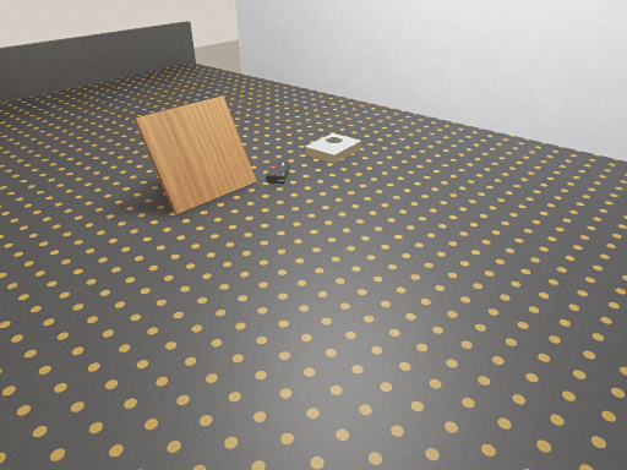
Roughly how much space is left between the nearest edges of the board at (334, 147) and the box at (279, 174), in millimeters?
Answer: 70 mm
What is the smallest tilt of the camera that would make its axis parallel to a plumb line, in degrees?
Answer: 58 deg
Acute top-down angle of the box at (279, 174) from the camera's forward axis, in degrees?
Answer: 8 deg
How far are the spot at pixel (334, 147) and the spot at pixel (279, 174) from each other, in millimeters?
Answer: 143 mm
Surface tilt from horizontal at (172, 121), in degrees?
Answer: 62 deg
